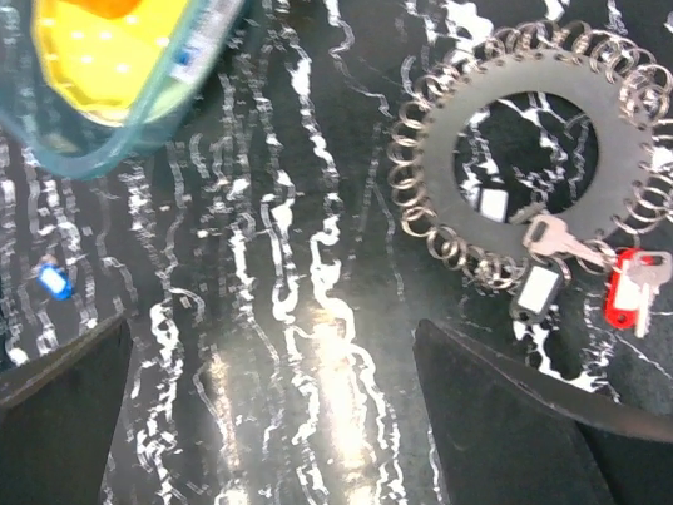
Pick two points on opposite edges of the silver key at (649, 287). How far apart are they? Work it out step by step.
Actual size: about 4.2 cm
Opposite edges: (649, 252), (649, 321)
Apparent size = 321 - 252 = 69 px
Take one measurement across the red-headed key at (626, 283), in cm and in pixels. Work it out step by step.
Actual size: about 4.9 cm
Opposite edges: (619, 327), (632, 248)
Apparent size = sqrt((632 - 619)^2 + (327 - 248)^2) = 80 px
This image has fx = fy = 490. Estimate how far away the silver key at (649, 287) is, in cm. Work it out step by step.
Depth = focal length * actual size / apparent size = 490 * 4.2 / 69 = 29.8 cm
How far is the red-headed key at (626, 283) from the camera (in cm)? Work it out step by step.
Depth = focal length * actual size / apparent size = 490 * 4.9 / 80 = 30.0 cm
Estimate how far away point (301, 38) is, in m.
0.389
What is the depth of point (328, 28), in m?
0.378
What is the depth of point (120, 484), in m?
0.491
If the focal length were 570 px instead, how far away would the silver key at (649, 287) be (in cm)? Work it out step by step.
Depth = focal length * actual size / apparent size = 570 * 4.2 / 69 = 34.7 cm
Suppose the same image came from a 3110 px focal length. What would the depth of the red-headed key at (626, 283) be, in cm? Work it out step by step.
Depth = focal length * actual size / apparent size = 3110 * 4.9 / 80 = 190.5 cm
